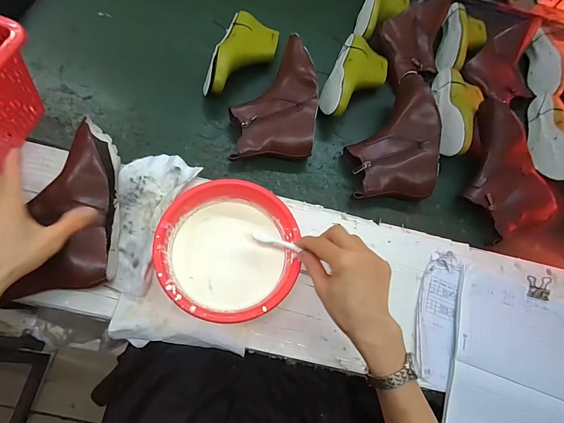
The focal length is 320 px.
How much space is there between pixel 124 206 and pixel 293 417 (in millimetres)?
410

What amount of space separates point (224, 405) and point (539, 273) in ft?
1.851

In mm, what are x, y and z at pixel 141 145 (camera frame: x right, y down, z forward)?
(-262, -122, 577)

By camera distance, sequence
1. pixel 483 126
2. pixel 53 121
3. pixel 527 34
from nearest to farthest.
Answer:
pixel 53 121
pixel 483 126
pixel 527 34

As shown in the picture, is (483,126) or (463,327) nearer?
(463,327)

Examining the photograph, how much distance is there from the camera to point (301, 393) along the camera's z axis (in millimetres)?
497

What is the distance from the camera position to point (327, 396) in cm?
49.3

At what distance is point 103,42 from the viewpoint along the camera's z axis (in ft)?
2.189

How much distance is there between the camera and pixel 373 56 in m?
0.694

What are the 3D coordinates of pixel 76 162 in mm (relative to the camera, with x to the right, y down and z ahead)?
(-290, -69, 434)

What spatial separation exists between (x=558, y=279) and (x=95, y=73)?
0.955 m

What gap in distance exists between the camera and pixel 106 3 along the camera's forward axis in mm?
707

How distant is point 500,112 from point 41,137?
863 mm

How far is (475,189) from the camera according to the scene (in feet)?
2.062

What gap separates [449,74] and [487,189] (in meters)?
0.279

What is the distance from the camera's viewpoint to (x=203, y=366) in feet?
1.591

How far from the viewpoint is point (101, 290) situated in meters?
0.435

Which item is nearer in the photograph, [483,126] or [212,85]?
[212,85]

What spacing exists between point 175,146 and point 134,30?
32.5 cm

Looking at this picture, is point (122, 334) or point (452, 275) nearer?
point (122, 334)

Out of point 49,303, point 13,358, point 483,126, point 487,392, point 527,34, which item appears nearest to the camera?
point 49,303

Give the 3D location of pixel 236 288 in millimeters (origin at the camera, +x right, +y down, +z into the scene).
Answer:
(-64, 107, 437)

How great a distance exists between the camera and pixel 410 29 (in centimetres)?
73.3
